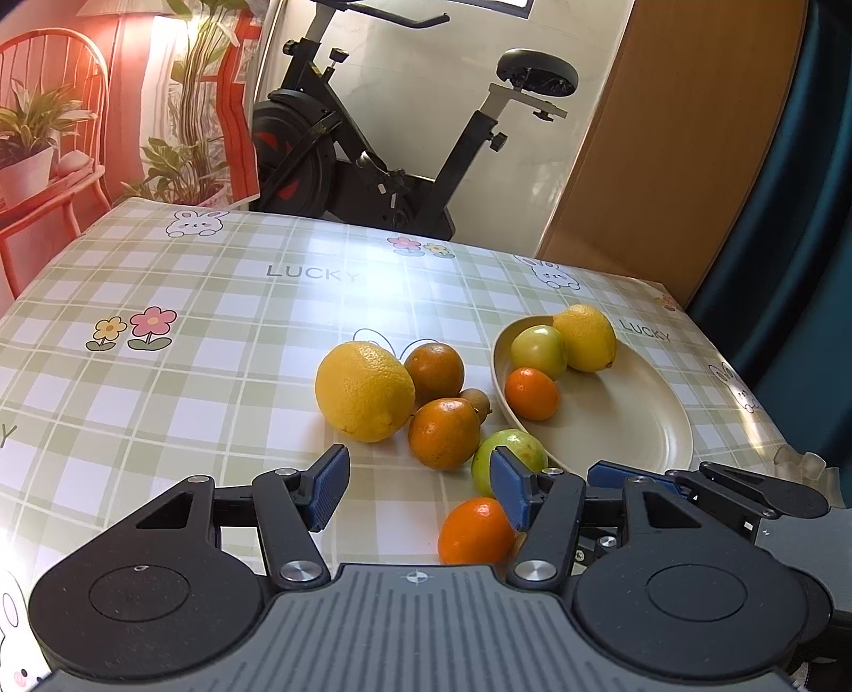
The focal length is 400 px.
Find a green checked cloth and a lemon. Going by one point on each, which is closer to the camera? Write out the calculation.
Green checked cloth: pixel (164, 352), depth ≈ 25.0 cm
Lemon: pixel (362, 387), depth ≈ 21.4 cm
Compare the depths: 21.4 < 25.0
Closer: lemon
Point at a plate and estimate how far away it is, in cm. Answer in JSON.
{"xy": [622, 414], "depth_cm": 31.3}
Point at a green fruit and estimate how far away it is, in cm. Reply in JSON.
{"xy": [539, 347], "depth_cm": 29.2}
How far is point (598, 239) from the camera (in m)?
0.643
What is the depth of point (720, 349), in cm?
57.3
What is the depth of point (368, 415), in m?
0.212
